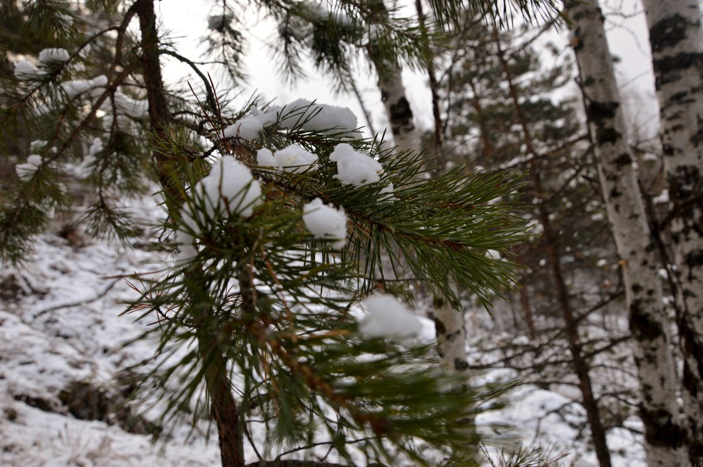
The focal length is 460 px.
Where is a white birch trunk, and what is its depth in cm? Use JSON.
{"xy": [439, 308], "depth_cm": 168.5}
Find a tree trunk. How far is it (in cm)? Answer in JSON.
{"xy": [397, 107], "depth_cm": 178.0}
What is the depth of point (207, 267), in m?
0.51
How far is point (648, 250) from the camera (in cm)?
164.9
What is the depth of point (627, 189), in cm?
166.7
